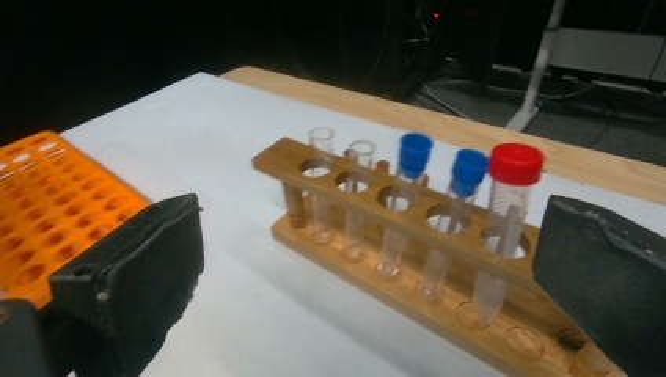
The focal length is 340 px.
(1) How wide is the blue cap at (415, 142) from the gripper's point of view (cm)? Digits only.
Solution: 1.3
